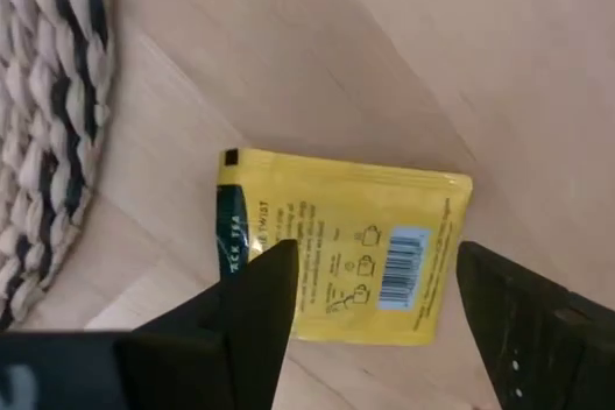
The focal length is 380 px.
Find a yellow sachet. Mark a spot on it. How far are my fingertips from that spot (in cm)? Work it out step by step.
Where the fingertips would meet: pixel (378, 265), depth ≈ 10.9 cm
Yellow sachet: pixel (372, 218), depth ≈ 11.6 cm
Ahead = object depth − fingertip depth = 11.6 − 10.9 = 0.7 cm
Right of the fingertips ≈ -0.1 cm
Down from the fingertips ≈ -1.3 cm
Distance = √(ahead² + right² + down²) = √(0.7² + (-0.1)² + (-1.3)²) = 1.5 cm
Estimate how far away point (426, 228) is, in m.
0.12
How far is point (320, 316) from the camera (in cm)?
12.7
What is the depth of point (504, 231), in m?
0.12
